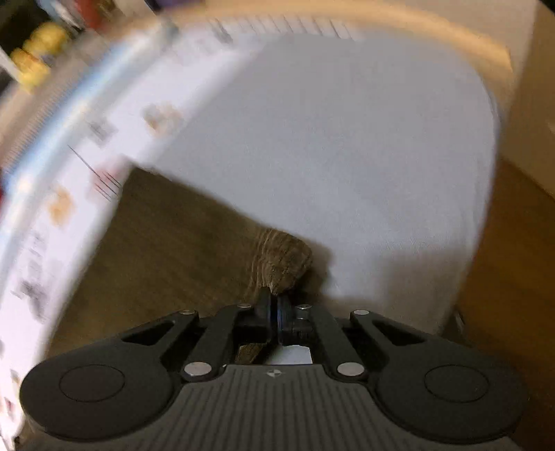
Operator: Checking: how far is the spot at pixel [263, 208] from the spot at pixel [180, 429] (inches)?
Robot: 8.3
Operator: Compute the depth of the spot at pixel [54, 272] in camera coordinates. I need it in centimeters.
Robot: 30.5
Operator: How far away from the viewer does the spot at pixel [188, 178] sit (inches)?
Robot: 11.1
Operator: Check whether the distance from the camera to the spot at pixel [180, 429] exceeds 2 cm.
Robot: Yes
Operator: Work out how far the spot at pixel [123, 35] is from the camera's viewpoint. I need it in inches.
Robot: 29.2
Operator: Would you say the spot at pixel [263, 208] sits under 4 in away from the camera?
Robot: No
